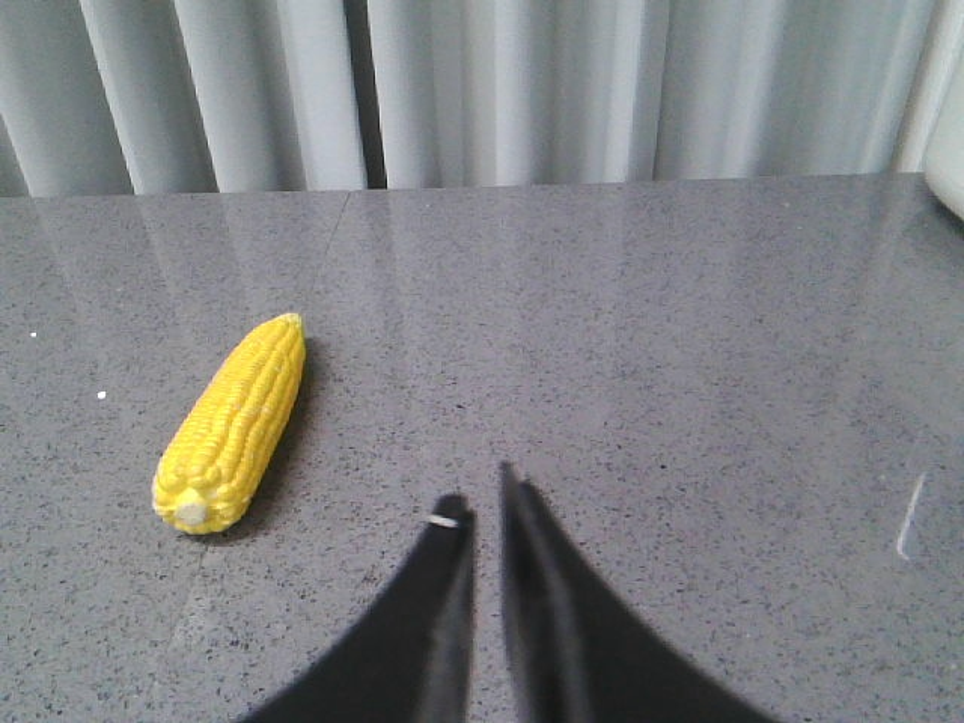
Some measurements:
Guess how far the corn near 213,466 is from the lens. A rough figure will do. It's roughly 35 cm from the lens.
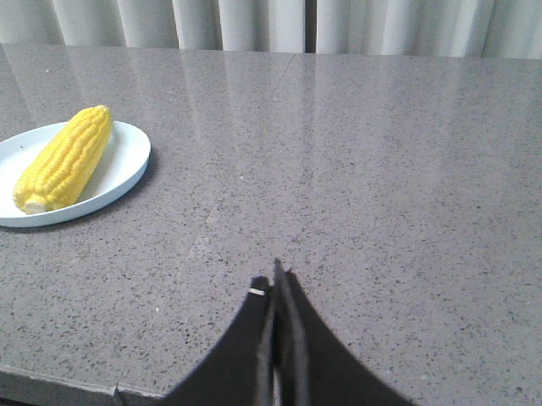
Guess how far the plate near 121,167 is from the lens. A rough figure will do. It's roughly 45 cm from the lens.
